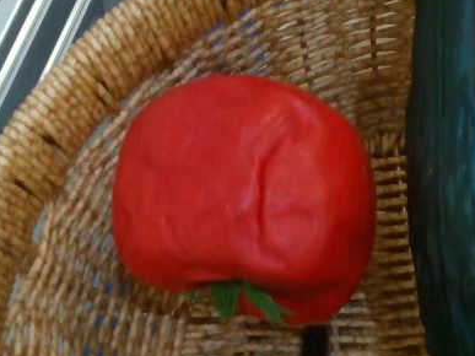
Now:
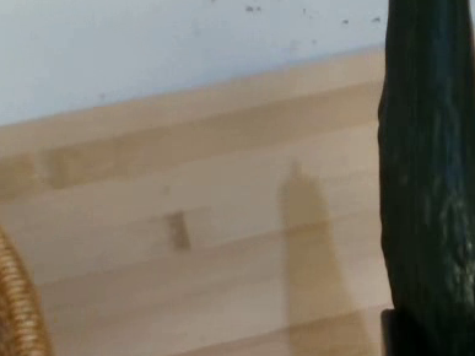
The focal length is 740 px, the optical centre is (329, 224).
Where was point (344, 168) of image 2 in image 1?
out of view
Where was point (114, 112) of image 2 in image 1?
out of view
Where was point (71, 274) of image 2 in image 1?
out of view
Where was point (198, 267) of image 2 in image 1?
out of view
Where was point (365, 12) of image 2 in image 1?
out of view
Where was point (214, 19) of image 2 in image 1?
out of view
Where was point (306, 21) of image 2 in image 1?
out of view
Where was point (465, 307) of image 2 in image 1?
moved
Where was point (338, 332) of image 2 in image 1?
out of view
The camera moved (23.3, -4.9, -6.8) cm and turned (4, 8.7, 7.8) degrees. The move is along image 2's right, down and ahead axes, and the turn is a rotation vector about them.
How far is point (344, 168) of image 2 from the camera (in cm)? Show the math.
In image 1: out of view, so can't triangulate
Depth ≈ 38.8 cm
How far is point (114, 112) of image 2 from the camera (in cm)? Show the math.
In image 1: out of view, so can't triangulate
Depth ≈ 40.7 cm
